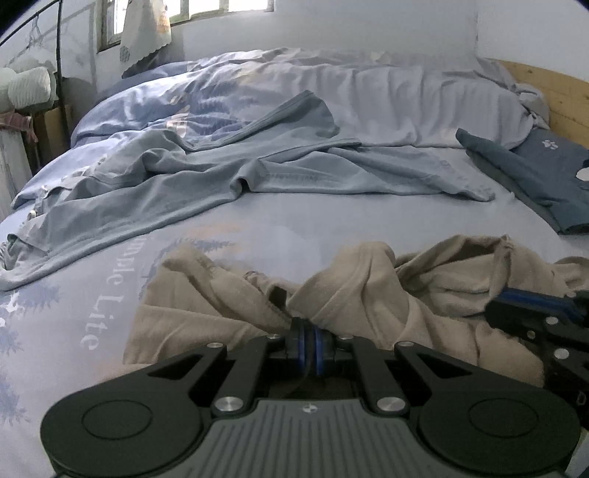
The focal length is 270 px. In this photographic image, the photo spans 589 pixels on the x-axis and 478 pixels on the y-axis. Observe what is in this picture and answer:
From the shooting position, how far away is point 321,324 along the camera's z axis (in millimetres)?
133

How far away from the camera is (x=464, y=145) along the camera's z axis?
0.53 meters

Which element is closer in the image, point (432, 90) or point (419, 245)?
point (419, 245)

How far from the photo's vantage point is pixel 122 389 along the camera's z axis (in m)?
0.06

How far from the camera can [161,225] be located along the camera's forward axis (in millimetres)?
308

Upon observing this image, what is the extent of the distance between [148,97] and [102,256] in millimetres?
759

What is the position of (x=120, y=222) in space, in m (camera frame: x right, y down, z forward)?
(-0.252, -0.047, 0.305)

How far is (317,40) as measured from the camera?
989 millimetres

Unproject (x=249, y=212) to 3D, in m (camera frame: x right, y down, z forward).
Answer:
(-0.072, -0.055, 0.327)

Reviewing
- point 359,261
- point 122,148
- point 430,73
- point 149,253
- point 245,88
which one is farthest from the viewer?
point 430,73

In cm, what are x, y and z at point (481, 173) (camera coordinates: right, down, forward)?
(37.4, -18.3, 49.2)

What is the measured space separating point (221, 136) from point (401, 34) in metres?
1.14

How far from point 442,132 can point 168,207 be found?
0.76m

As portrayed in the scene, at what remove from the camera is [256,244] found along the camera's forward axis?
0.27 metres

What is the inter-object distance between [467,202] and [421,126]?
46.4 cm

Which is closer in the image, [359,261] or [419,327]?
[419,327]

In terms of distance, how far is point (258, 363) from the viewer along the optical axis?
79 millimetres

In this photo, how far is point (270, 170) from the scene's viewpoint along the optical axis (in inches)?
15.41

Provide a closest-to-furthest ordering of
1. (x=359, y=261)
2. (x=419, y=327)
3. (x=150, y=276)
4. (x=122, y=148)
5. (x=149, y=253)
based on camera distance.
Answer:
(x=419, y=327), (x=359, y=261), (x=150, y=276), (x=149, y=253), (x=122, y=148)

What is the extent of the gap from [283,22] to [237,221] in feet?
3.95

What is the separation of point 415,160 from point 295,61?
0.67 m

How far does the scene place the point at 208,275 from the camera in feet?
0.58
